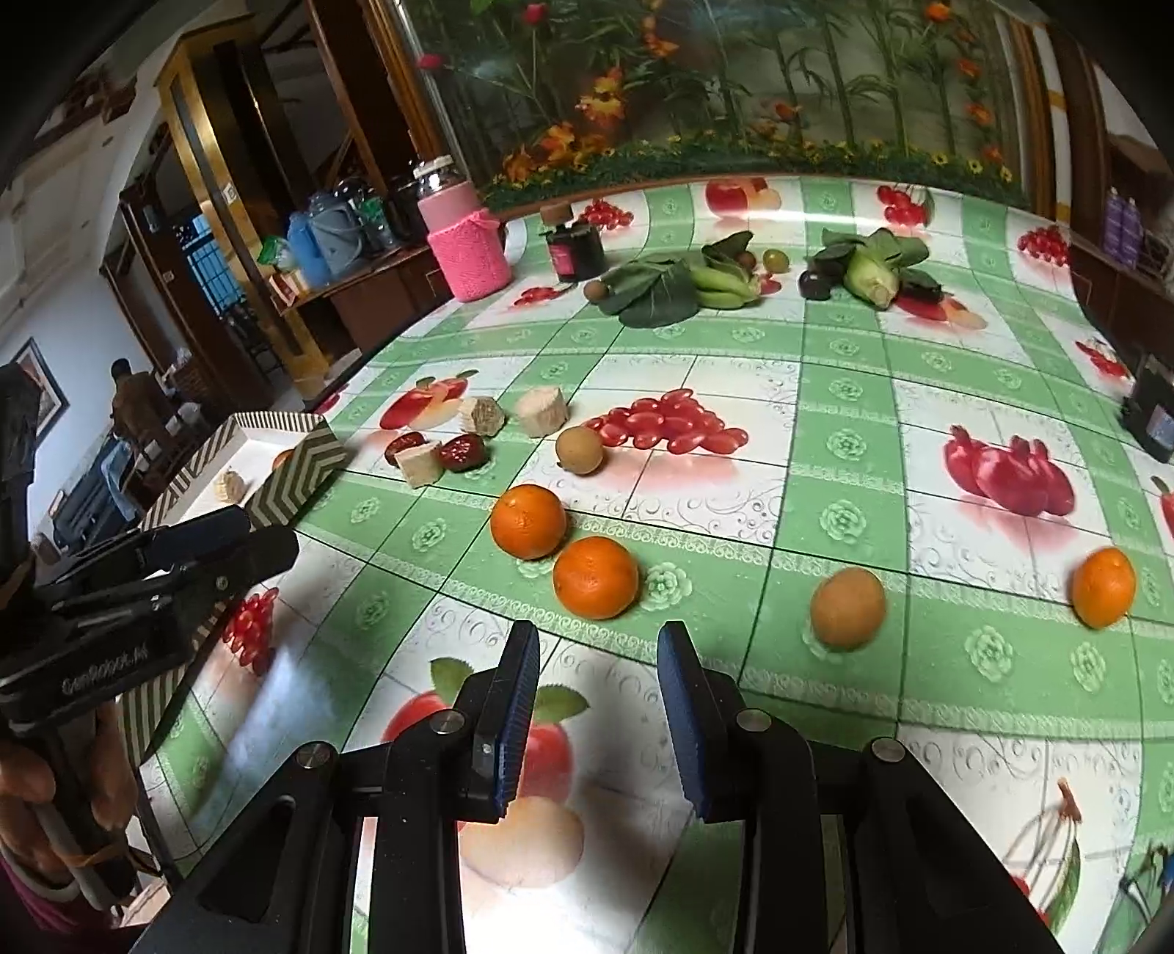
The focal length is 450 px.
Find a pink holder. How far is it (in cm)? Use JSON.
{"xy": [470, 256], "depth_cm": 44.7}
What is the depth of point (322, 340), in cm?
176.2
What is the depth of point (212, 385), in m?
2.569
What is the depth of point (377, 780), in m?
0.066
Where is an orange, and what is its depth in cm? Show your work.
Position in the image: (596, 577)
Endpoints: (565, 548), (625, 607)
Size in the image = sqrt((625 - 565)^2 + (607 - 548)^2) = 84 px
Actual size ≈ 3.1 cm
Distance = focal length * actual size / size in the image = 450 * 3.1 / 84 = 16.6 cm
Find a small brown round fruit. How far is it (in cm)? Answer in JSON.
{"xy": [850, 607], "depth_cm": 12.6}
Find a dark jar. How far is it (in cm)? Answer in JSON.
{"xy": [577, 249], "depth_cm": 40.9}
